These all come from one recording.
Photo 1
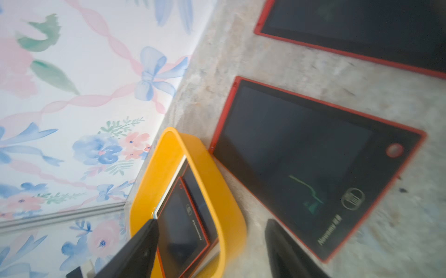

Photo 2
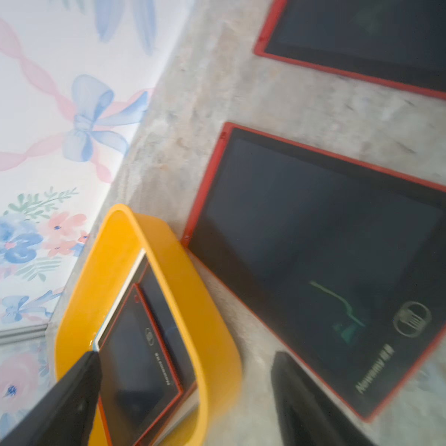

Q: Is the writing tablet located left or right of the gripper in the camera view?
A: Right
